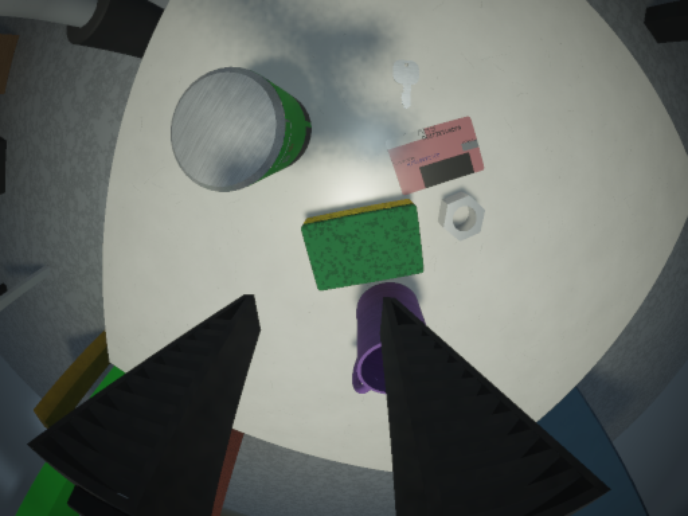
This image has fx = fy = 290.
Input: Which sits closer to the camera, the nut at (468, 223) or the can at (237, 129), in this frame?
Output: the can
Input: how far away is the sponge at (364, 245) from the camera in this shot
Output: 250 mm
Input: Work out how far the spot at (268, 276) is from the camera's viewpoint.
Output: 296 mm
Input: distance camera the mug at (371, 333)
Output: 231 mm
